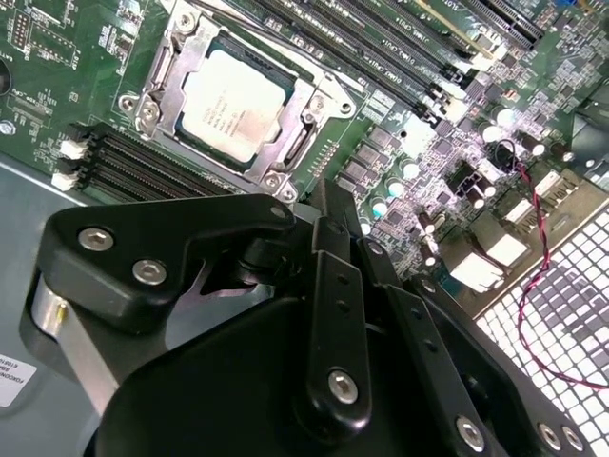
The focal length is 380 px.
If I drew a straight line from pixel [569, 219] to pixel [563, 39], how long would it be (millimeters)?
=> 82
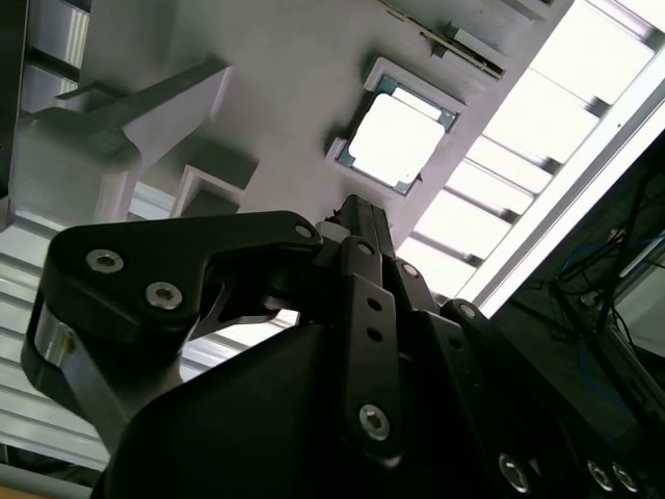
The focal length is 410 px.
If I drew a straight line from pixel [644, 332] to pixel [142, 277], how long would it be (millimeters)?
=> 1526
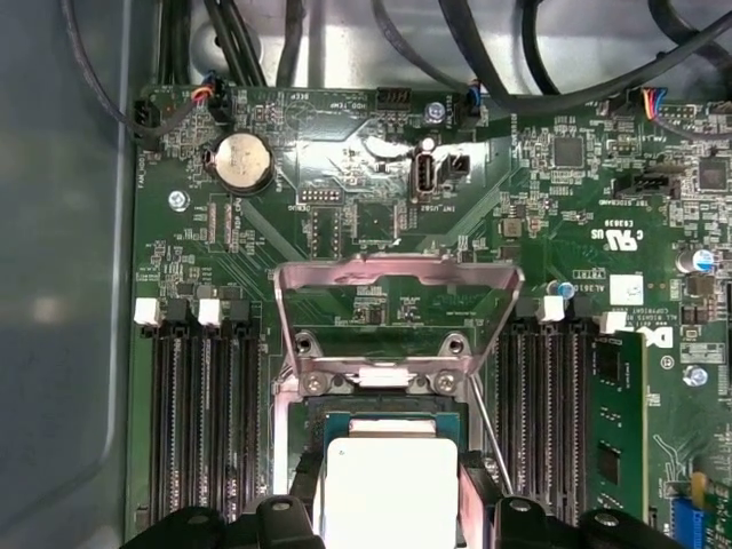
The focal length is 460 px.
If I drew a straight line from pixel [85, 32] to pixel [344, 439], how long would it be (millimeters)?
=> 151
